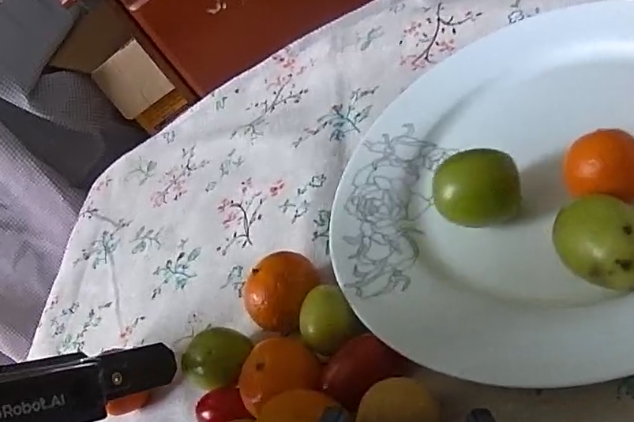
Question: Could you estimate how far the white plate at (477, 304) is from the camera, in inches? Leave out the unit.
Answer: 7.7

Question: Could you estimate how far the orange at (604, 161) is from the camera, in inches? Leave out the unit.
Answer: 7.1

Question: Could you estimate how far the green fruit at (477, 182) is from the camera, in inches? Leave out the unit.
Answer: 7.9

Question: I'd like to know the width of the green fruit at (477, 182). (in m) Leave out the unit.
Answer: 0.031

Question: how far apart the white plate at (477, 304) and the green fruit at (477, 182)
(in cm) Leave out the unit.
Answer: 4.2

